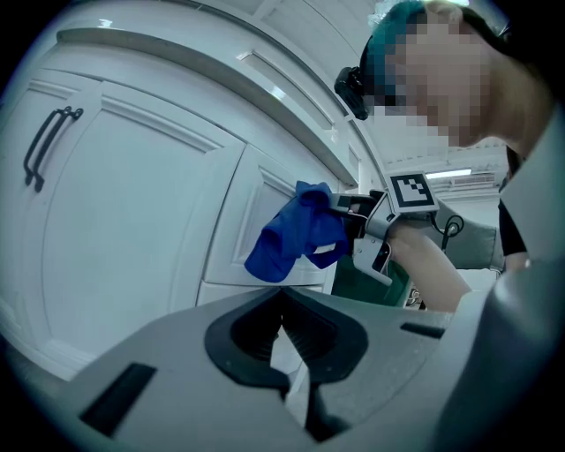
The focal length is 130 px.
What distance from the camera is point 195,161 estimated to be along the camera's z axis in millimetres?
159

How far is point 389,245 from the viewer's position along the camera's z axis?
0.155 m

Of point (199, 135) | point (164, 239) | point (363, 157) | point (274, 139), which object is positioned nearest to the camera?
point (164, 239)

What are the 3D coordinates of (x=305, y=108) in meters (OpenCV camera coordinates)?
(0.331, -1.518, 1.380)

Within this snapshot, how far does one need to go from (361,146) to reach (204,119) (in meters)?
2.971

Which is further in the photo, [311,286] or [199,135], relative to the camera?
[311,286]

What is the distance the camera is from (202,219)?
0.165 m

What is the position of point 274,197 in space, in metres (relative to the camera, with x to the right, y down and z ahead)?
(-0.010, -0.052, 0.242)

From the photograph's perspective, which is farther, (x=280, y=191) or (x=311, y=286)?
(x=311, y=286)

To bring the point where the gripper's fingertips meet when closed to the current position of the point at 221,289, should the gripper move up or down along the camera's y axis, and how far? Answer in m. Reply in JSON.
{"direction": "down", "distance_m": 0.039}

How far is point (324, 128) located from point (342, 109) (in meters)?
0.670

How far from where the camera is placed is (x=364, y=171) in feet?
7.975

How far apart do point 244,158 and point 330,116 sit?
236.4cm

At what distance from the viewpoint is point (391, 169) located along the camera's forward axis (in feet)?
8.241

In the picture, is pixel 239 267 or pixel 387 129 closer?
pixel 239 267

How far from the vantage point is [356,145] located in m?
2.095

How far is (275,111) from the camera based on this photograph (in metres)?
0.223

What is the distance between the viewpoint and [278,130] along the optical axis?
0.817 feet

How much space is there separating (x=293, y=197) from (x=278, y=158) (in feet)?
0.274

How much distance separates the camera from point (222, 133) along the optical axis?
177 millimetres

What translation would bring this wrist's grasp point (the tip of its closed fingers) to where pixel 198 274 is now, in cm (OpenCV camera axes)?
(-11.9, 1.4, 4.7)

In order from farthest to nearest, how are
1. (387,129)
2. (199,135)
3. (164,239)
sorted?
1. (387,129)
2. (199,135)
3. (164,239)

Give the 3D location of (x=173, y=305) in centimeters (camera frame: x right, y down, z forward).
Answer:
(-14.1, 10.7, 13.2)

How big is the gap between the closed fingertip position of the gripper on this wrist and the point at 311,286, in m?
0.231

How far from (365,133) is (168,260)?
2956 millimetres

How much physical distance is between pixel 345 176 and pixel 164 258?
470 millimetres

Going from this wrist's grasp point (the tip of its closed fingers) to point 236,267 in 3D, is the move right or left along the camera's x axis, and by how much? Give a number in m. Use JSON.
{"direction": "left", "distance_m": 0.074}
